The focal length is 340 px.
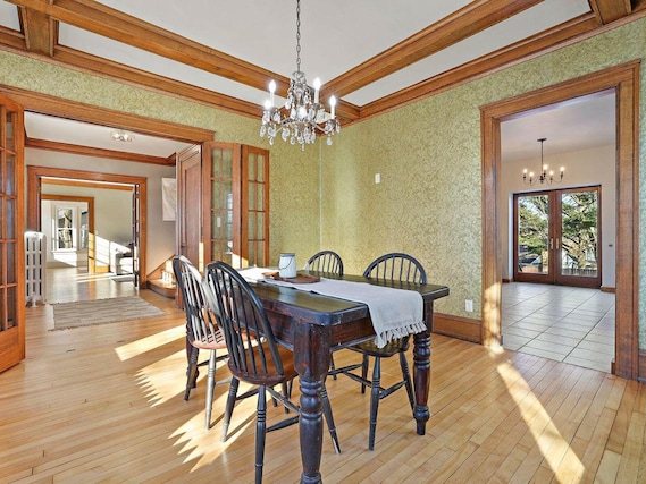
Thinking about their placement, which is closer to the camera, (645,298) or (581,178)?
(645,298)

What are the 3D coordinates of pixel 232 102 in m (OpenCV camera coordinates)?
(-1.12, -1.71, 4.17)

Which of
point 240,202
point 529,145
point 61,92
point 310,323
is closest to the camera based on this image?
point 310,323

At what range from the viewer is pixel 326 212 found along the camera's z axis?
5186 millimetres

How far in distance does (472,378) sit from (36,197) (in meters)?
6.85

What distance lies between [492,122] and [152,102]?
11.4 feet

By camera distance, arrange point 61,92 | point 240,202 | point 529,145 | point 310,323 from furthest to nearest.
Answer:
point 529,145 → point 240,202 → point 61,92 → point 310,323

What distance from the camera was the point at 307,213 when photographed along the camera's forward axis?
5.08m

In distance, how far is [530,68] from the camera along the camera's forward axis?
3.13 m

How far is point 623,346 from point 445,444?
1836 millimetres

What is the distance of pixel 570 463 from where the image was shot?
168 centimetres

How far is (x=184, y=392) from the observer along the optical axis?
232 centimetres

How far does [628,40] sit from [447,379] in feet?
9.35

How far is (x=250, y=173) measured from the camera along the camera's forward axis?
4460mm

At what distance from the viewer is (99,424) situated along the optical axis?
6.29 ft

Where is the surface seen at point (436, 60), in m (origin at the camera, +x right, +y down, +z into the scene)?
(1.08, -1.74, 3.35)

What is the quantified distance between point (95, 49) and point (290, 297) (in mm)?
3013

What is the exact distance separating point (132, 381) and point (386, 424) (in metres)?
1.84

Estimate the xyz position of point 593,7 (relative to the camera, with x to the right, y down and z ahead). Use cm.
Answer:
(191, -167, 252)

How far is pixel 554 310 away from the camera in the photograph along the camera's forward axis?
518cm

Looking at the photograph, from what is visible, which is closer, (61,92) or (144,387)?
(144,387)

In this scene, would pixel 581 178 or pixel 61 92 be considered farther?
pixel 581 178

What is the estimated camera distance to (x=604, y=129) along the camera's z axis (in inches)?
222
